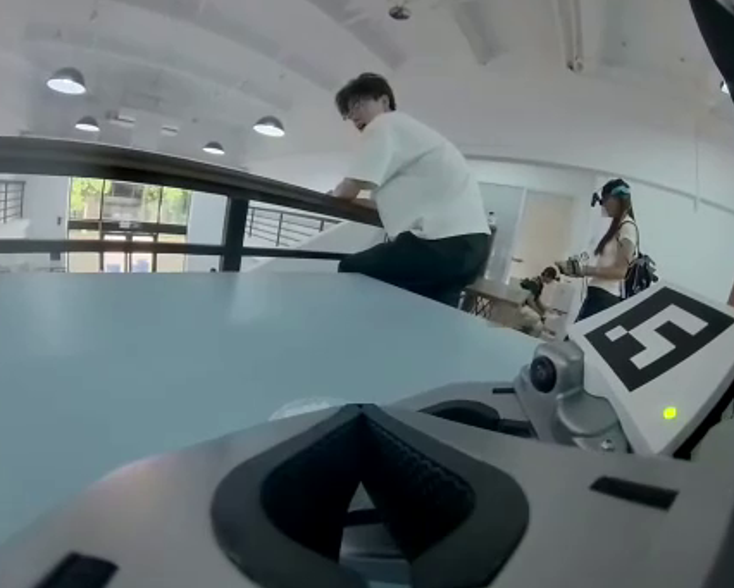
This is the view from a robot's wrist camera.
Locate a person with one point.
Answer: <409, 187>
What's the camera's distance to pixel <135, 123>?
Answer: 3.64m
